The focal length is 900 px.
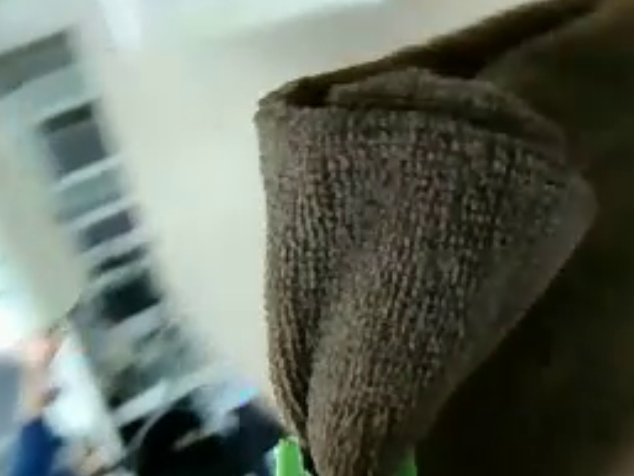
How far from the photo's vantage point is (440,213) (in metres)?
0.12

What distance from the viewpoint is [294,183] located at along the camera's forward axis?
13.1 cm

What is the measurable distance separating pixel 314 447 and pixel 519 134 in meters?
0.05

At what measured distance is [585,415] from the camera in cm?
16.4

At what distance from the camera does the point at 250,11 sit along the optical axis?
0.33m

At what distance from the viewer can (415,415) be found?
0.418 ft

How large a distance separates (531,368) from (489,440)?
1.5 centimetres

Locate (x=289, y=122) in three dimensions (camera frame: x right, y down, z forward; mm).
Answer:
(-4, -17, 130)

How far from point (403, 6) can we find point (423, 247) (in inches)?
9.72

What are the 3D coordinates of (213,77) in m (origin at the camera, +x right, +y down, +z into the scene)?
(-0.061, -0.097, 0.537)

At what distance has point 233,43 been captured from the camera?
1.624 ft

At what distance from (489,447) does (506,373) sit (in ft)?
0.04

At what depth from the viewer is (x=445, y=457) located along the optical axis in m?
0.15

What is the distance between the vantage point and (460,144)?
0.394 ft

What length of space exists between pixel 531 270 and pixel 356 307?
1.03 inches

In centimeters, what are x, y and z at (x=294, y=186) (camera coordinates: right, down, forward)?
(-0.3, -0.8, 13.1)

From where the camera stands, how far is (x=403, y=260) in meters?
0.13

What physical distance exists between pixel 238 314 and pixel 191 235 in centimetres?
7.3
